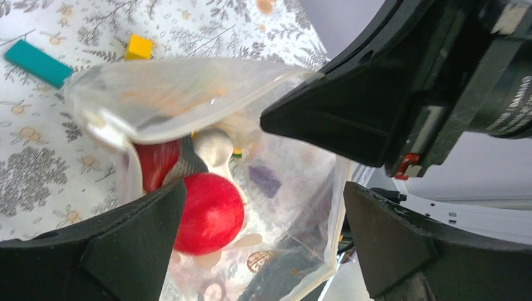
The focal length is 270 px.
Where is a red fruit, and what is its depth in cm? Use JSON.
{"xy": [213, 212], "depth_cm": 22.0}
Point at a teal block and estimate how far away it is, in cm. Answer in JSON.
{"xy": [22, 54], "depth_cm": 27.2}
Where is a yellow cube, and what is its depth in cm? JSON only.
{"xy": [139, 47], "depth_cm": 33.2}
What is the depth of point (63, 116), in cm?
29.3
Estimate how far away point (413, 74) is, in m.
0.125
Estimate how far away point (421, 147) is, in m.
0.139
